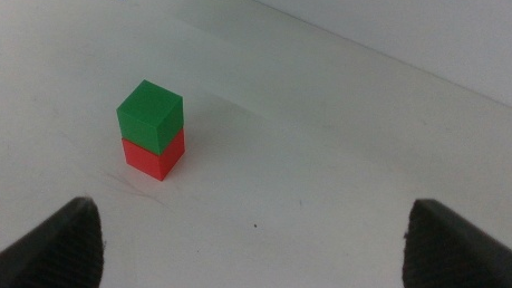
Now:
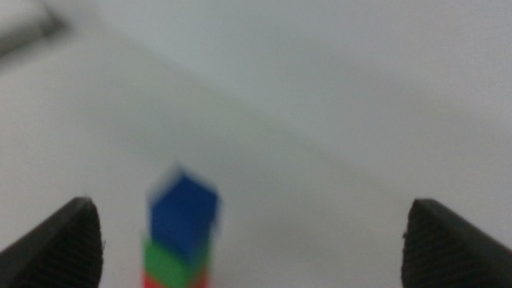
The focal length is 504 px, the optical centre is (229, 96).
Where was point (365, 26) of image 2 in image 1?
out of view
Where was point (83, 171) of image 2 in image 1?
[63, 63]
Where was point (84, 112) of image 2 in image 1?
[54, 6]
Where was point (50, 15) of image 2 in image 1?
out of view
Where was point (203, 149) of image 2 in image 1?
[177, 28]
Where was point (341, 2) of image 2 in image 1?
out of view
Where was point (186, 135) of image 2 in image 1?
[159, 17]
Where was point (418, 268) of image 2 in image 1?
on the gripper
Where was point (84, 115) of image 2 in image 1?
[55, 9]
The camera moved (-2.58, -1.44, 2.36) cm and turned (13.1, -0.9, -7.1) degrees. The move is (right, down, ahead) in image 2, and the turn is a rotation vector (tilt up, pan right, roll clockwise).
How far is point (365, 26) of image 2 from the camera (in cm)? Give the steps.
Same point in image 1: out of view, so can't triangulate
Depth ~ 63.4 cm
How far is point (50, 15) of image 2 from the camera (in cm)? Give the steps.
Same point in image 1: out of view, so can't triangulate
Depth ~ 100.2 cm
